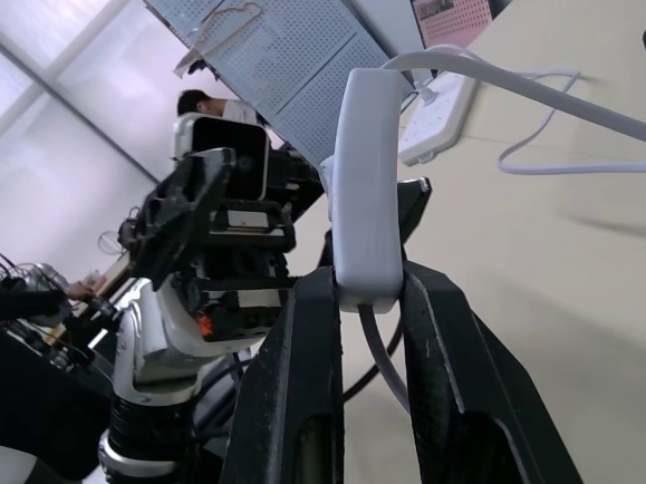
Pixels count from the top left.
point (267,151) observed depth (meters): 0.223
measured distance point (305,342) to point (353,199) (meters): 0.038
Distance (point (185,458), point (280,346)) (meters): 0.280
